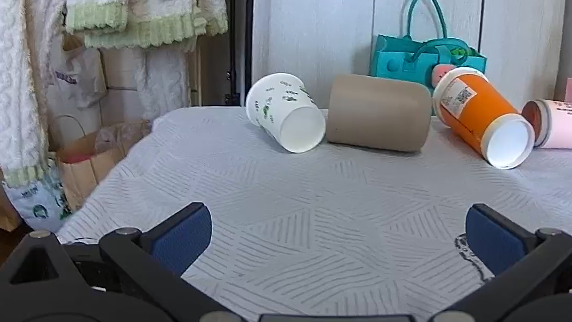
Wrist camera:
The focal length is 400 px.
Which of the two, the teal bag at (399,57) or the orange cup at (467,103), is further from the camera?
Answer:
the teal bag
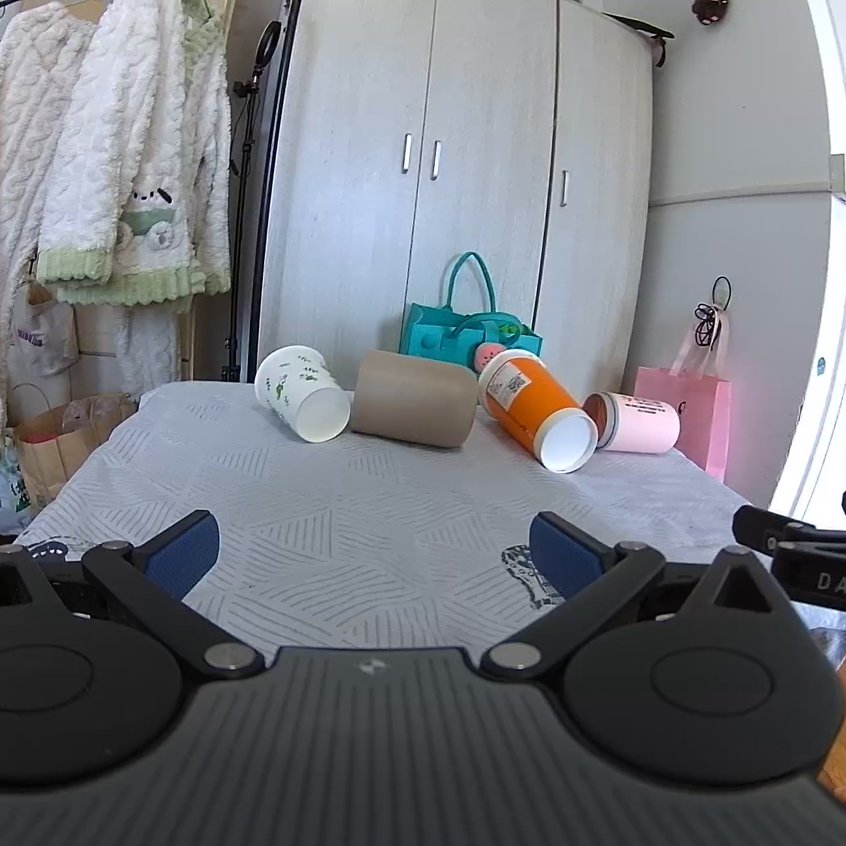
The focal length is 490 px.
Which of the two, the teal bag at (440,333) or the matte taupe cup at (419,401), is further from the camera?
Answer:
the teal bag
